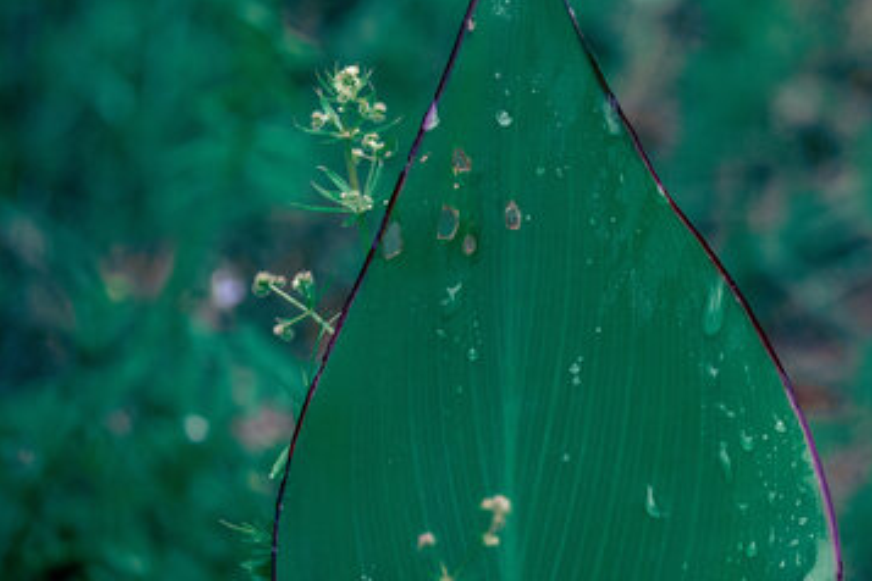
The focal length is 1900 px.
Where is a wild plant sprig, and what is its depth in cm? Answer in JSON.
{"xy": [355, 140], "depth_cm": 57.5}
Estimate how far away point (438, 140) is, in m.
0.472
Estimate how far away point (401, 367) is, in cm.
48.2
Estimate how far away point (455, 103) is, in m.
0.472
